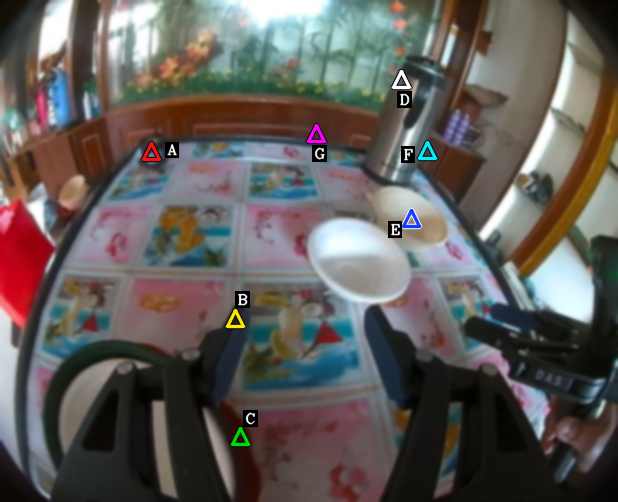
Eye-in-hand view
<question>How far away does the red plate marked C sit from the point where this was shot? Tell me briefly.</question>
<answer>Roughly 16.5 cm.</answer>
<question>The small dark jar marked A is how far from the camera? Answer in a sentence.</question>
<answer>The small dark jar marked A sits about 39.0 cm away.</answer>
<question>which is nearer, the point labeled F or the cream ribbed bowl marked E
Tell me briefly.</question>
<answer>Going with the cream ribbed bowl marked E.</answer>
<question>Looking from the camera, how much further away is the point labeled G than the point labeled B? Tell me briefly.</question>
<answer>Roughly 108.4 cm.</answer>
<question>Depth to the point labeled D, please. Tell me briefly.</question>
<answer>35.6 cm.</answer>
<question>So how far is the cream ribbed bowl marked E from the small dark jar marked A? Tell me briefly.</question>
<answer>Around 55.0 cm.</answer>
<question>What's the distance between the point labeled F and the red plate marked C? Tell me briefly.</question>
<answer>Around 157.4 cm.</answer>
